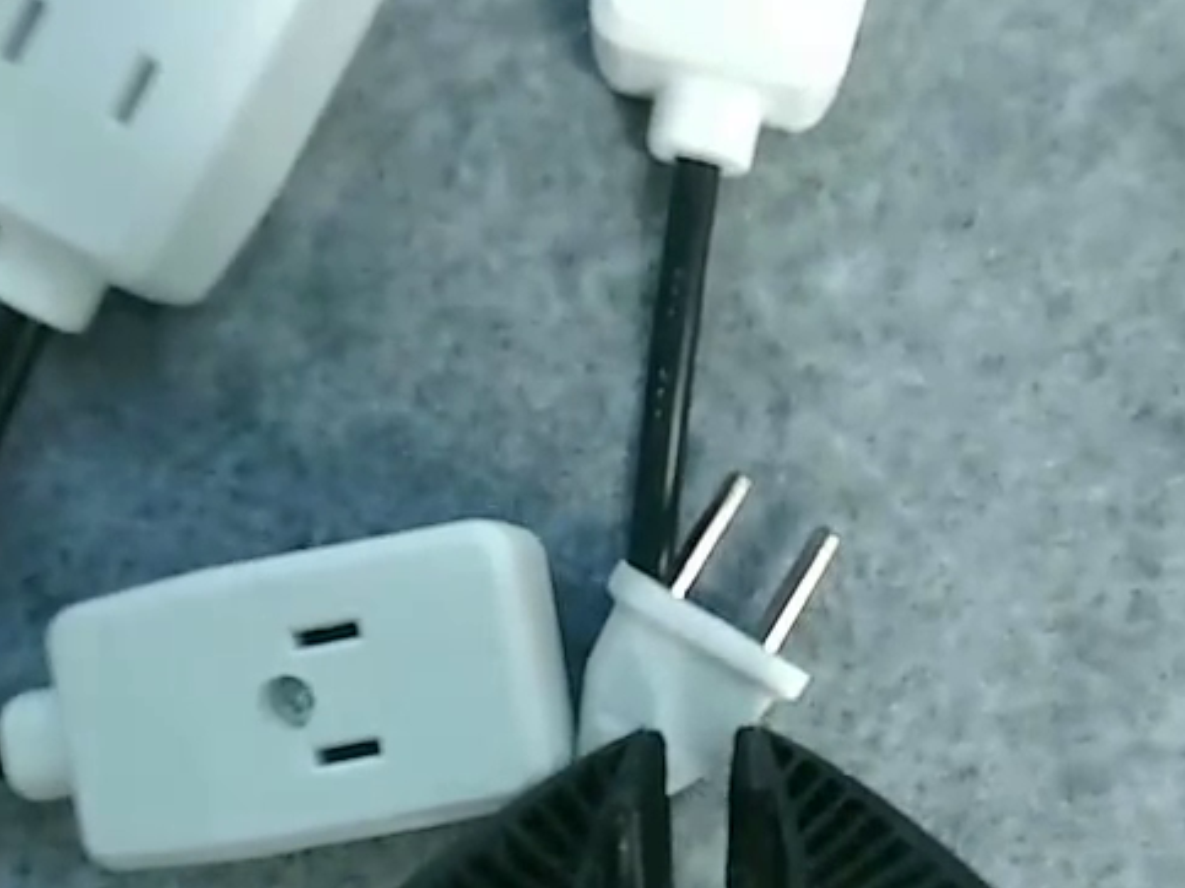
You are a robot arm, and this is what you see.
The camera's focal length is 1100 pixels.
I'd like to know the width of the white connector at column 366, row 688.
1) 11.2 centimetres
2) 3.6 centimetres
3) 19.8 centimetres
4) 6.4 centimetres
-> 2
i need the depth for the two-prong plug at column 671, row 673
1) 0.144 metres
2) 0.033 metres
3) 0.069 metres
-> 1
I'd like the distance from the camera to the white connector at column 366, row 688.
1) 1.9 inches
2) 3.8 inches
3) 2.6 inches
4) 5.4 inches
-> 4
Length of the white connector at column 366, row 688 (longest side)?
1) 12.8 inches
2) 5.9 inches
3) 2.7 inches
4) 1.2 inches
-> 3
